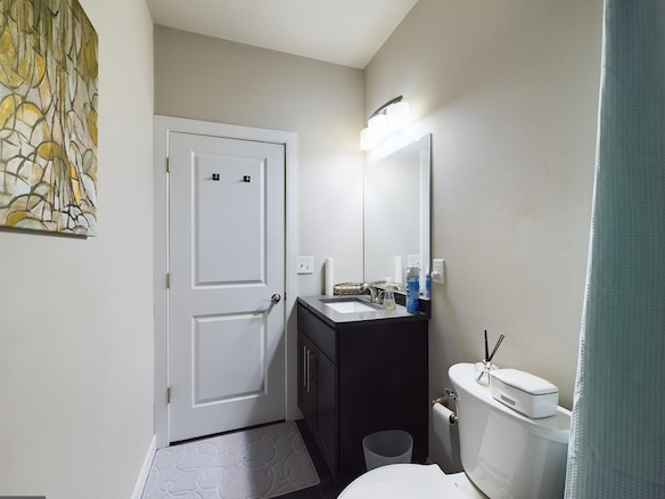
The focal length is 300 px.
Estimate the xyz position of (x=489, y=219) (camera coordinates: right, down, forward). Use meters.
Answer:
(0.65, -0.13, 1.27)

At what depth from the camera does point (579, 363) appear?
0.72 meters

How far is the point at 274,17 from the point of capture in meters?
1.79

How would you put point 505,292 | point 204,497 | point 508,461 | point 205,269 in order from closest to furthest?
point 508,461
point 505,292
point 204,497
point 205,269

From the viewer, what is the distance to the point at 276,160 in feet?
6.75

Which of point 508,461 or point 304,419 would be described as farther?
point 304,419

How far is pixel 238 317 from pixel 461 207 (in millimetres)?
1502

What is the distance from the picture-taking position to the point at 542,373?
1.05 m

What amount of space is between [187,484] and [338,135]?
2366 mm

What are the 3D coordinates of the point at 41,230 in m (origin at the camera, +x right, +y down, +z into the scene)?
(-0.70, -0.04, 0.68)

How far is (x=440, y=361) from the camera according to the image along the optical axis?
152cm

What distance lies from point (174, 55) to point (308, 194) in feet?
3.96

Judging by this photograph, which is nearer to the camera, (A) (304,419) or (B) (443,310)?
(B) (443,310)

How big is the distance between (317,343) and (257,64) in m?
1.90

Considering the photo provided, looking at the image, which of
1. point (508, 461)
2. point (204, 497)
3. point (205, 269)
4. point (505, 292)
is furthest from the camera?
point (205, 269)

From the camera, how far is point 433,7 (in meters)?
1.57

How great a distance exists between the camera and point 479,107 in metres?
1.31

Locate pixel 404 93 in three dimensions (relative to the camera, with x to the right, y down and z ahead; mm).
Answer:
(431, -937, 1817)

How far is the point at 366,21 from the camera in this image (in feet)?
6.02

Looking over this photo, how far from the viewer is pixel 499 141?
1.22m

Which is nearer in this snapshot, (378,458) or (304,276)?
(378,458)

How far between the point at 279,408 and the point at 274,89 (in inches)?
88.3

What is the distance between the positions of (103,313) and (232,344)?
3.35ft
